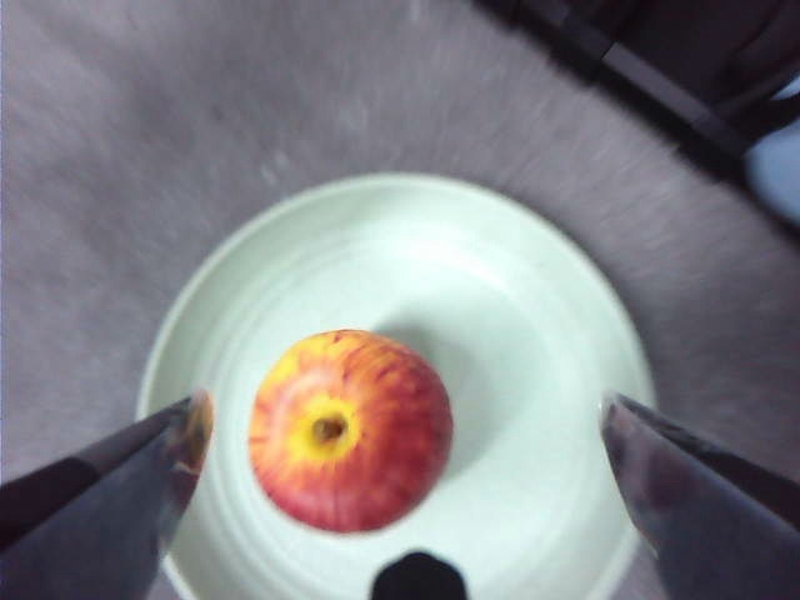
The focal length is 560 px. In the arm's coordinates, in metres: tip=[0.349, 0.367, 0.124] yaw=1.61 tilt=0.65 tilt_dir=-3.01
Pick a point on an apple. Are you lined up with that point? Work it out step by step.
Apple: at (351, 429)
Where the gripper would land, going straight down: (416, 417)
Gap right in the image ≈ -0.019 m
Gap up in the image ≈ -0.003 m
Image right, in the arm's axes = (cos(yaw), sin(yaw)) = (cos(1.61), sin(1.61)) = (-0.039, 0.999)
Image up, in the arm's axes = (-sin(yaw), cos(yaw)) = (-0.999, -0.039)
Move = gap right × image right + gap up × image up = -0.019 × (-0.039, 0.999) + (-0.003) × (-0.999, -0.039) = (0.004, -0.019) m
Goal = tip + move = (0.349, 0.367) + (0.004, -0.019) = (0.353, 0.348) m
Distance to move = √(0.004² + (-0.019)²) = 0.019 m
Lined up (within 0.02 m)? 0.019 < 0.02, so yes
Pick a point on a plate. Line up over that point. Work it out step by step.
Plate: at (525, 314)
Where the gripper would land, going straight down: (416, 417)
Gap right in the image ≈ 0.043 m
Gap up in the image ≈ 0.047 m
Image right, in the arm's axes = (cos(yaw), sin(yaw)) = (cos(1.61), sin(1.61)) = (-0.039, 0.999)
Image up, in the arm's axes = (-sin(yaw), cos(yaw)) = (-0.999, -0.039)
Move = gap right × image right + gap up × image up = 0.043 × (-0.039, 0.999) + 0.047 × (-0.999, -0.039) = (-0.049, 0.041) m
Goal = tip + move = (0.349, 0.367) + (-0.049, 0.041) = (0.300, 0.408) m
Distance to move = √((-0.049)² + 0.041²) = 0.064 m
Lined up to begin with (within 0.02 m)? 0.064 ≥ 0.02, so no
